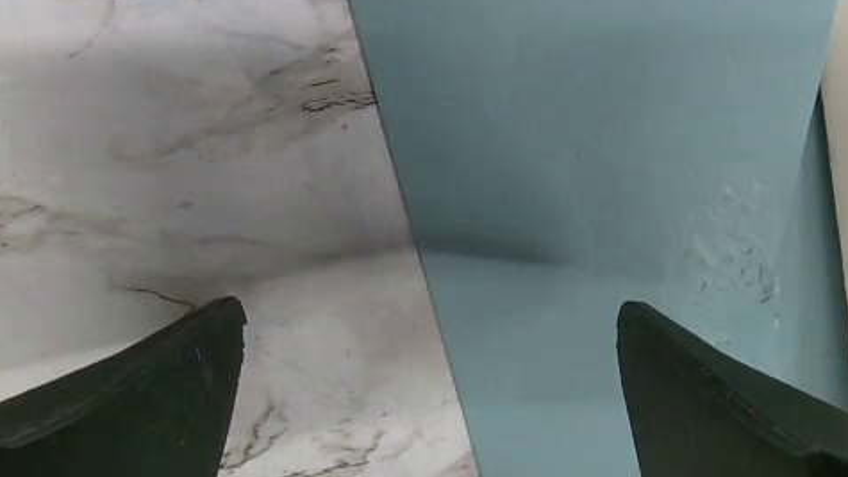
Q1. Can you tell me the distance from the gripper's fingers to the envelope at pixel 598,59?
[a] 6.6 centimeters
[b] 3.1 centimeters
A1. [a] 6.6 centimeters

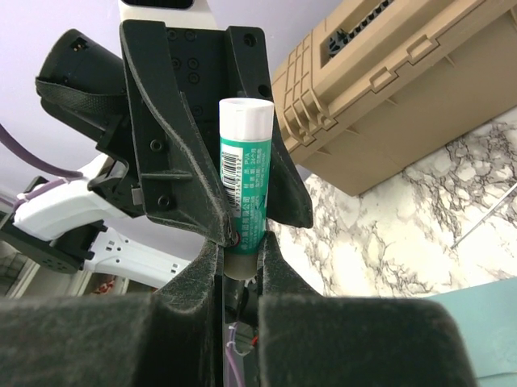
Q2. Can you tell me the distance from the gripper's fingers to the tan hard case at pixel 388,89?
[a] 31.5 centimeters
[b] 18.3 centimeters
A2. [a] 31.5 centimeters

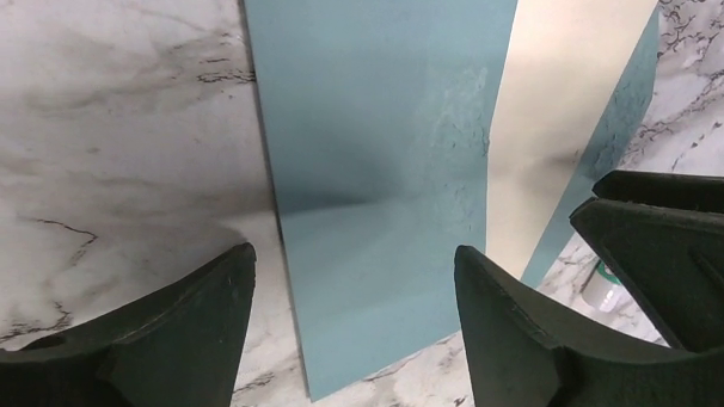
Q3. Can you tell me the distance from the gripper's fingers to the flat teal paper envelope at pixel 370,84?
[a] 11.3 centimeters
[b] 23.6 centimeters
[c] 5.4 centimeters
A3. [c] 5.4 centimeters

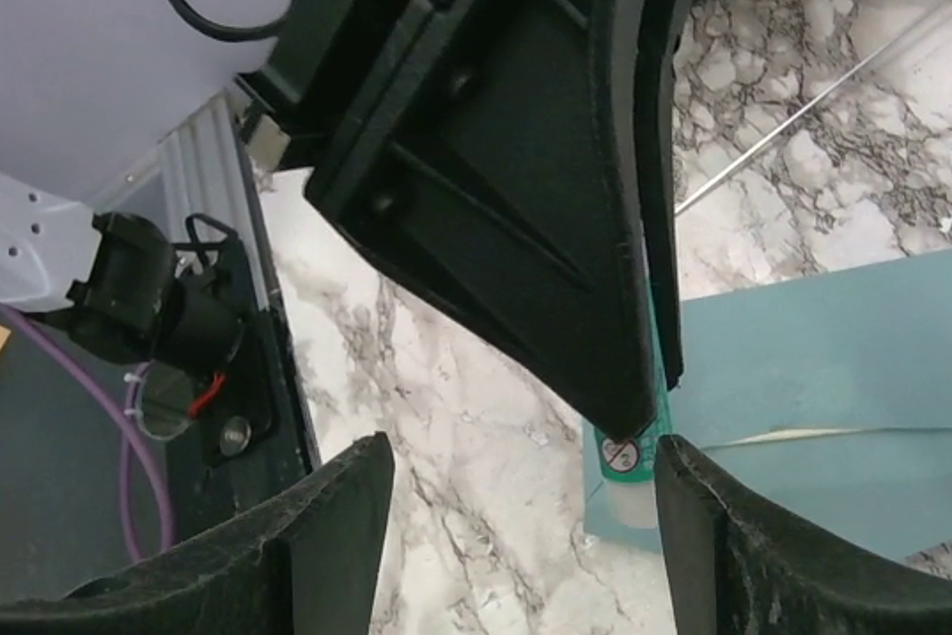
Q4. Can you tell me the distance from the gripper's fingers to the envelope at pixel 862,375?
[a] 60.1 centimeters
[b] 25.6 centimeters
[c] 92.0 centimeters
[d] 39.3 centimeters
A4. [b] 25.6 centimeters

